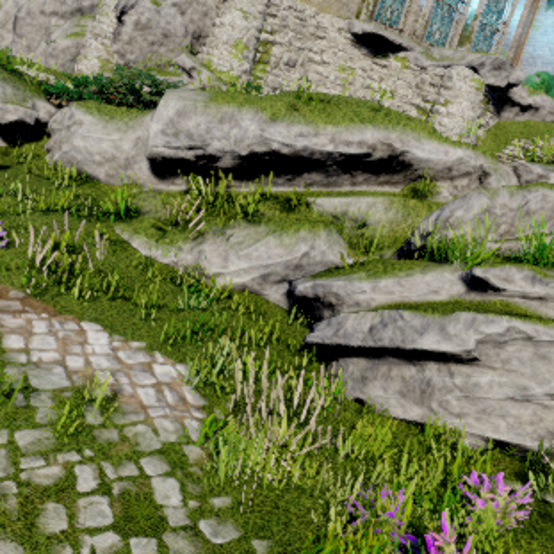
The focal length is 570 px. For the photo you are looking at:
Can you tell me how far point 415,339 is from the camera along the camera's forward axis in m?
6.90

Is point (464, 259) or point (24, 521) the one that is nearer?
point (24, 521)

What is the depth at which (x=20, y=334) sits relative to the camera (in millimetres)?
7083

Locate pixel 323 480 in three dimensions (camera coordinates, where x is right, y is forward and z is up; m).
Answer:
(0.49, 6.12, -2.03)

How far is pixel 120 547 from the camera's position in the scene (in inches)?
183

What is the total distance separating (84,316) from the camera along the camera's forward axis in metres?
7.97

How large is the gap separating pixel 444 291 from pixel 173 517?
4.65 metres

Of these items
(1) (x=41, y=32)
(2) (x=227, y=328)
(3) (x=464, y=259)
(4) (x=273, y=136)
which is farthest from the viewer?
(1) (x=41, y=32)

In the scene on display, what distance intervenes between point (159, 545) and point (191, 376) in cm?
243

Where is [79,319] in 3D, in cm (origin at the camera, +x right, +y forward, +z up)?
(-262, 783, -52)

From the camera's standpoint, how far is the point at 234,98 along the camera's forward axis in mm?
11535

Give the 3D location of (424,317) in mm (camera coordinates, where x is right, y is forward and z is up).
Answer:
(1798, 6935, -459)

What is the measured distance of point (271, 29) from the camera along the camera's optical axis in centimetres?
1992

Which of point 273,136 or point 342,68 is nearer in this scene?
point 273,136

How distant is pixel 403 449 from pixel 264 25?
17.2 m

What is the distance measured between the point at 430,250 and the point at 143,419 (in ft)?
16.5

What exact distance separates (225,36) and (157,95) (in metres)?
6.78

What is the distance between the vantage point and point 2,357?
6.53 meters

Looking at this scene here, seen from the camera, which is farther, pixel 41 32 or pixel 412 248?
pixel 41 32

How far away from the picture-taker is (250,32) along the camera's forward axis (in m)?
19.2

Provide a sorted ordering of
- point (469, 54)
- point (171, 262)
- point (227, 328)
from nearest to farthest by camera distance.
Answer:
point (227, 328), point (171, 262), point (469, 54)

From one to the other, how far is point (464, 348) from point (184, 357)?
352cm

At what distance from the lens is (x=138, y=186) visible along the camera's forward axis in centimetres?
1227
